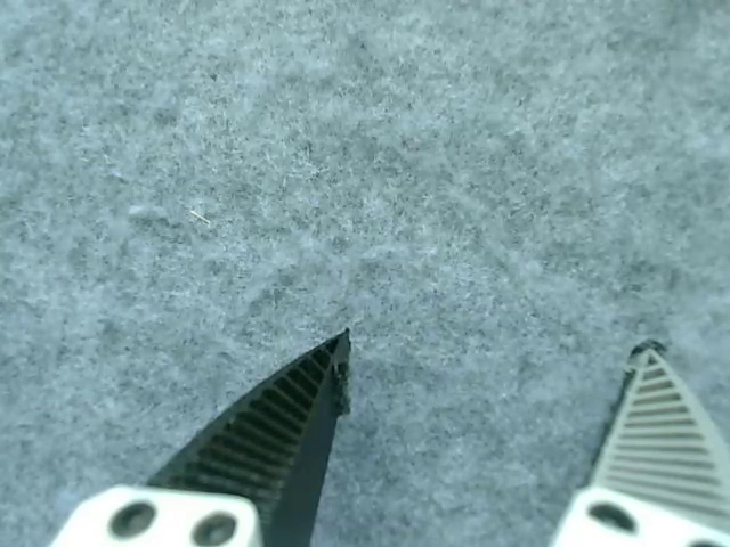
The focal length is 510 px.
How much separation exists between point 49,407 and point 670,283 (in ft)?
0.547

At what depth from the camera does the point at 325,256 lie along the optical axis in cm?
13.7

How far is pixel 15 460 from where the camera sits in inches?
5.60

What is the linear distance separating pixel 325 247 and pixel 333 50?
5.4cm

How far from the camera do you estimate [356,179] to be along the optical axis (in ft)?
0.451

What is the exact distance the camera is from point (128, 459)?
0.139m

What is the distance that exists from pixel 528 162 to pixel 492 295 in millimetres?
36

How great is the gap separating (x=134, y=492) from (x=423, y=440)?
0.255 ft

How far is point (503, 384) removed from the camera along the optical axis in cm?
13.1

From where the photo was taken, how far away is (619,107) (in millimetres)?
132

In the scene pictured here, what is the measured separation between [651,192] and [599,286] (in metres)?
0.027

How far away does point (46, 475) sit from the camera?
14.1 cm

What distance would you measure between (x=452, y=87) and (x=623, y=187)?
0.051 meters

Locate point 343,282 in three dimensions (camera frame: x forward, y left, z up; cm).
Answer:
(13.6, 0.5, -0.2)

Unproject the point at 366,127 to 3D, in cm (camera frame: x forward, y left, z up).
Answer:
(13.8, -0.1, 3.9)

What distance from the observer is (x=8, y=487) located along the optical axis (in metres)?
0.142

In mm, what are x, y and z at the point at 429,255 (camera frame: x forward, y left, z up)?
(134, -17, 4)

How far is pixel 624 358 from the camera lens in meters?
0.128
